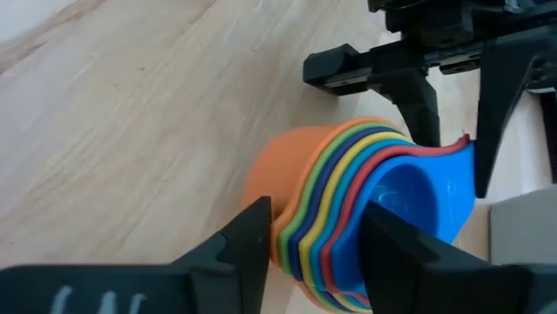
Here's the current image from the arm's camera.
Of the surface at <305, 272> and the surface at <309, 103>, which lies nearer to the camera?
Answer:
surface at <305, 272>
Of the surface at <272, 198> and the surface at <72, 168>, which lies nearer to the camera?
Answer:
surface at <272, 198>
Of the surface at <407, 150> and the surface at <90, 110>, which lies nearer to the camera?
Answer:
surface at <407, 150>
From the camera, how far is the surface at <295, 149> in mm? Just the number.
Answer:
109
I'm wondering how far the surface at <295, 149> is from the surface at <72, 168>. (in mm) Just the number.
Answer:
110
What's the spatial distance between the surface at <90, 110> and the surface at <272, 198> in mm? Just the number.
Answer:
114
